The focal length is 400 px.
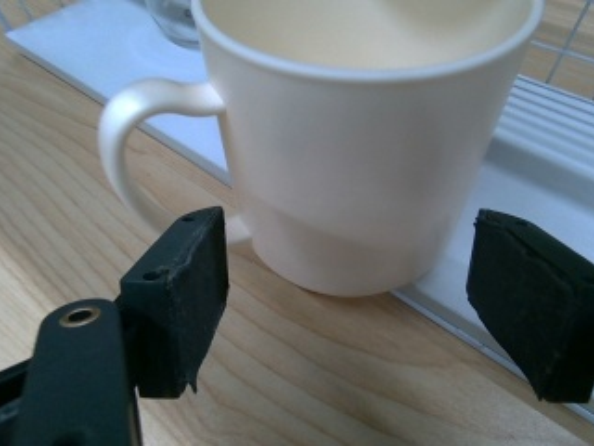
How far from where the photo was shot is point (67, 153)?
0.23m

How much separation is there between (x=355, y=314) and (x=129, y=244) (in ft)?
0.35

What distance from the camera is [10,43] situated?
0.30 m

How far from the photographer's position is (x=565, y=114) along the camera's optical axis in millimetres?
198

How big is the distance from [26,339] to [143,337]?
125mm

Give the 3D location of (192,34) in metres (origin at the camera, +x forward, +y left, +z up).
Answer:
(0.242, 0.062, 0.112)

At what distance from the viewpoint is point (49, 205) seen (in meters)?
0.20

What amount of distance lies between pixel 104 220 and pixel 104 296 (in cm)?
4.2

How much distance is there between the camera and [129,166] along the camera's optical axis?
0.22 meters

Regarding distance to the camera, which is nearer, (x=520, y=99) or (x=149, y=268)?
(x=149, y=268)

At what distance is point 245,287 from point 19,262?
0.341 ft

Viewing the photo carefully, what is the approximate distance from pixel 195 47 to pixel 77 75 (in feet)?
0.23

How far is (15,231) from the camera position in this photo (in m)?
0.20

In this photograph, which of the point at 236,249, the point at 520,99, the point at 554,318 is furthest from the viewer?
the point at 520,99

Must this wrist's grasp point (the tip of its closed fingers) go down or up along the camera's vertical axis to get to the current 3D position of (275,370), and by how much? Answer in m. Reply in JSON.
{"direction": "down", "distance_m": 0.048}

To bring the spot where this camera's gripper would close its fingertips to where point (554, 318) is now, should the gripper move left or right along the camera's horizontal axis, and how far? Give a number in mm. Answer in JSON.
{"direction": "right", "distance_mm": 31}

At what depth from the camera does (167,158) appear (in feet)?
0.72

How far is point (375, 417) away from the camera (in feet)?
0.45

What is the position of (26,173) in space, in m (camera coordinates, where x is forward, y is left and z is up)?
(0.218, 0.142, 0.026)

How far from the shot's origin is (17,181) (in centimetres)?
21.6

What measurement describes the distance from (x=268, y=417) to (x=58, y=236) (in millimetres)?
129

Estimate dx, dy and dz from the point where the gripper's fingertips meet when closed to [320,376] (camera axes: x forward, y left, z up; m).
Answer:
(0.035, 0.005, -0.049)

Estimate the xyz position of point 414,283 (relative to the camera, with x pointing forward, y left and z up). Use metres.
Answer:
(0.148, -0.044, -0.022)

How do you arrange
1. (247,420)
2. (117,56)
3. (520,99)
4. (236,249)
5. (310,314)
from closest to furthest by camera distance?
(247,420) < (310,314) < (236,249) < (520,99) < (117,56)

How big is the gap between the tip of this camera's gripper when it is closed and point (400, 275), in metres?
0.03

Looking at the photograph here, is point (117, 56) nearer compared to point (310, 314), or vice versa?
point (310, 314)
